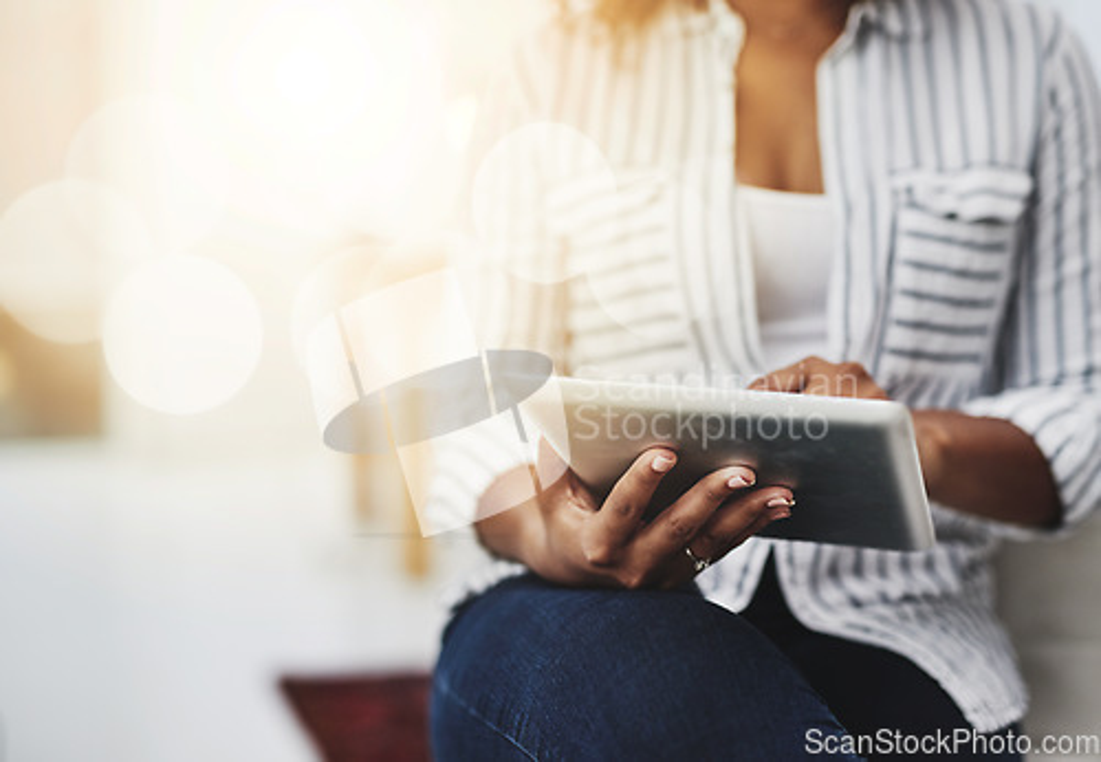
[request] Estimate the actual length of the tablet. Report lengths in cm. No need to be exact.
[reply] 22
